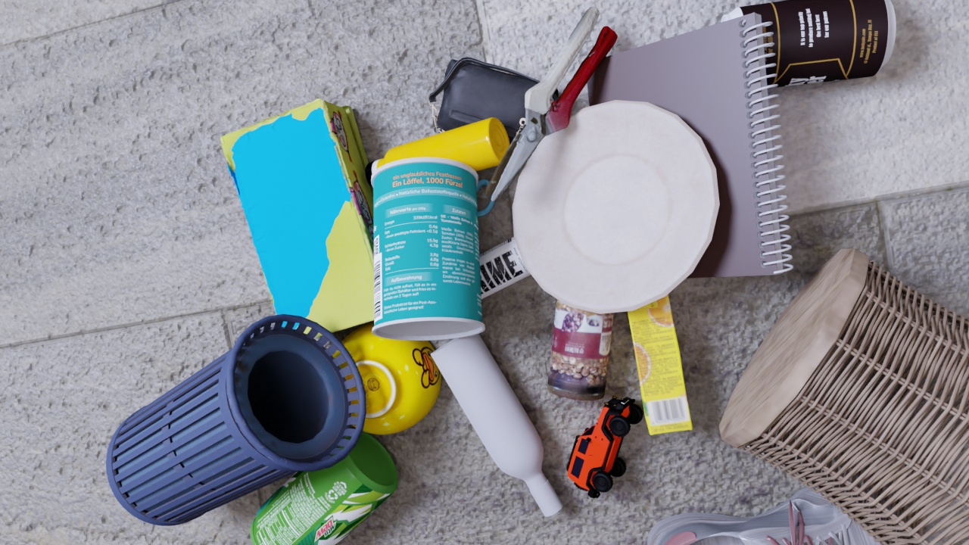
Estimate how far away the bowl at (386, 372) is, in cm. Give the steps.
Opposite edges: (369, 324), (395, 433)
Physical size across the view ≈ 11.3 cm
Size in the image = √((395 - 369)² + (433 - 324)²) = 112 px
Focal length ≈ 690 px
Depth = focal length × physical size / size in the image = 690 × 11.3 / 112 = 69.6 cm
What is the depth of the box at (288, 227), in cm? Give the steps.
Opposite edges: (287, 111), (356, 326)
Physical size across the view ≈ 22.6 cm
Size in the image = √((356 - 287)² + (326 - 111)²) = 226 px
Depth = focal length × physical size / size in the image = 690 × 22.6 / 226 = 69.0 cm
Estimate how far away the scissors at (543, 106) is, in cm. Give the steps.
Opposite edges: (615, 33), (486, 208)
Physical size across the view ≈ 19.5 cm
Size in the image = √((615 - 486)² + (208 - 33)²) = 217 px
Depth = focal length × physical size / size in the image = 690 × 19.5 / 217 = 62.0 cm
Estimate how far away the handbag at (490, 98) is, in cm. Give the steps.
Opposite edges: (434, 90), (523, 117)
Physical size across the view ≈ 8.9 cm
Size in the image = √((523 - 434)² + (117 - 90)²) = 93 px
Depth = focal length × physical size / size in the image = 690 × 8.9 / 93 = 66.0 cm
